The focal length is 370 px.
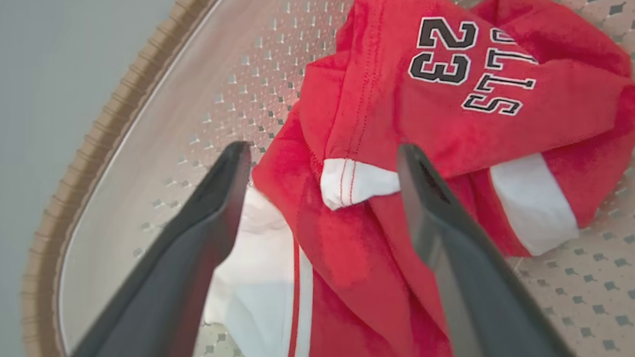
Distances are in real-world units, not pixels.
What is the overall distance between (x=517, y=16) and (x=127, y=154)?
21.3 cm

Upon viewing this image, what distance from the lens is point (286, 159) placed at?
22.6 centimetres

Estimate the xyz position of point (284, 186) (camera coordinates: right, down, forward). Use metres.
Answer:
(-0.020, 0.005, 0.221)

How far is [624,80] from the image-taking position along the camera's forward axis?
0.620 feet

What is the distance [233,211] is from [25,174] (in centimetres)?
33.2

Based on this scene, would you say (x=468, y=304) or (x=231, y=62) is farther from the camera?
(x=231, y=62)

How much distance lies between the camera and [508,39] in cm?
17.6

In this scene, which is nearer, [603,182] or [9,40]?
[603,182]

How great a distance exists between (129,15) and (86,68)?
0.204ft

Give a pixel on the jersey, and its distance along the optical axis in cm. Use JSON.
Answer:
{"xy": [470, 100], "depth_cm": 19.2}

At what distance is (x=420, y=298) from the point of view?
0.210 meters

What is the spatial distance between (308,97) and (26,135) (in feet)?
0.908

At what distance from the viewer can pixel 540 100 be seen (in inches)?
7.10

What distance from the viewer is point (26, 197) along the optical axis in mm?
317

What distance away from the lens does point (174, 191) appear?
192 mm

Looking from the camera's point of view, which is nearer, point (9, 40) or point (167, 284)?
point (167, 284)

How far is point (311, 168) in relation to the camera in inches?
8.71

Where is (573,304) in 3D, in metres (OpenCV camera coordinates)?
(0.134, 0.066, 0.198)
